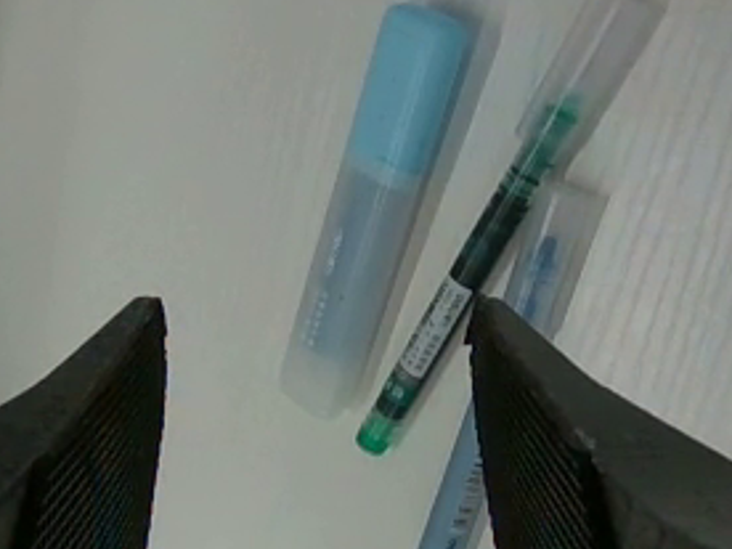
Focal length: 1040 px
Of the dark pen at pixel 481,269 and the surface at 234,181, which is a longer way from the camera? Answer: The surface at 234,181.
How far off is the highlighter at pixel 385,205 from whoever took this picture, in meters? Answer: 0.28 meters.
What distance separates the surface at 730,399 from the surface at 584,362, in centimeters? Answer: 4 centimeters.
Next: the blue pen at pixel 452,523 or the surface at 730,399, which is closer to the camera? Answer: The surface at 730,399.
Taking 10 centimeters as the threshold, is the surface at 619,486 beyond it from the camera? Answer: Nope.
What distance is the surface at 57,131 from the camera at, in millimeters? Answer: 373 millimeters.
